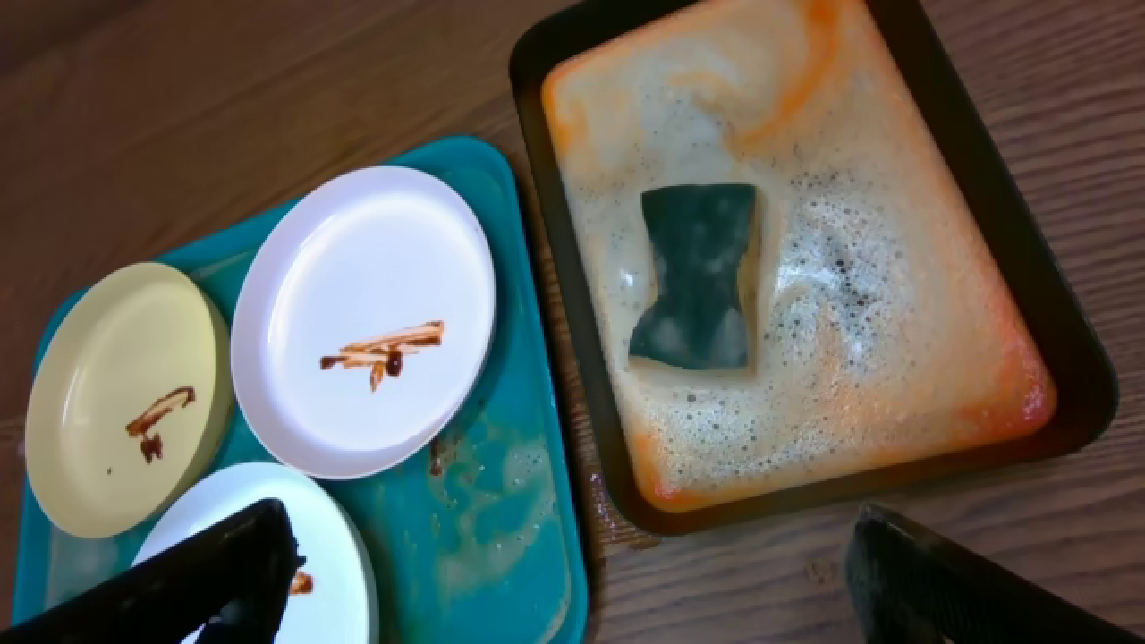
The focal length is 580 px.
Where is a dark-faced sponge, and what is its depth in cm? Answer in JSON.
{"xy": [689, 333], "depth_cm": 25.9}
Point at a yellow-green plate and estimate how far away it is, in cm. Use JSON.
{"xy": [136, 347], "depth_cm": 41.9}
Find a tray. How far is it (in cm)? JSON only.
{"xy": [462, 517], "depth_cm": 30.7}
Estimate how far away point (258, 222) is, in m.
0.397
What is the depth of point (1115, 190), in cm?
24.2
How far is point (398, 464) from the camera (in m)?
0.306
